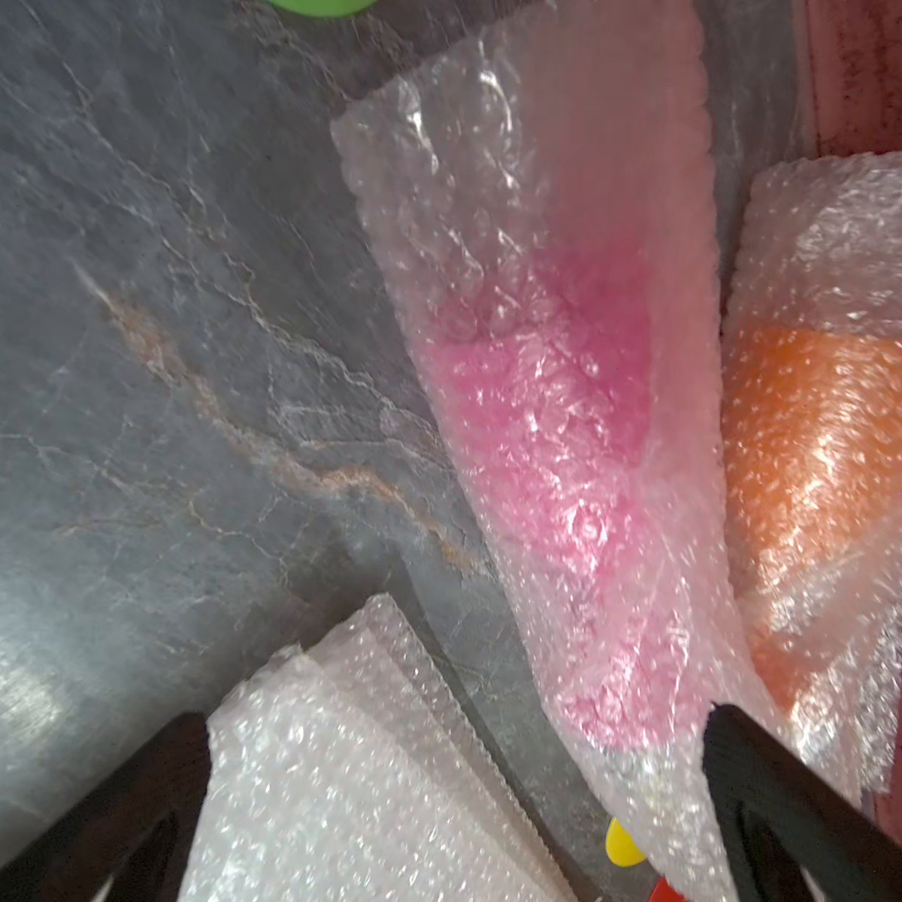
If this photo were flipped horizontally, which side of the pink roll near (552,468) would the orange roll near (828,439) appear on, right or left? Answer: left
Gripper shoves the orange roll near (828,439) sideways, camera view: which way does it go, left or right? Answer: right
